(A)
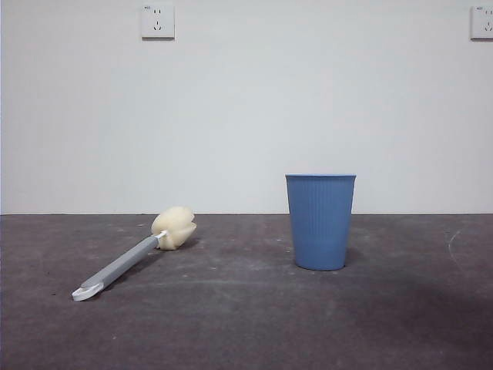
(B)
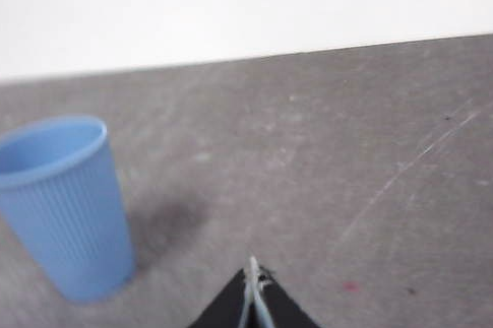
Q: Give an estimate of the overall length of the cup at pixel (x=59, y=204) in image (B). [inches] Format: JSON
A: {"result_in": 5.1}
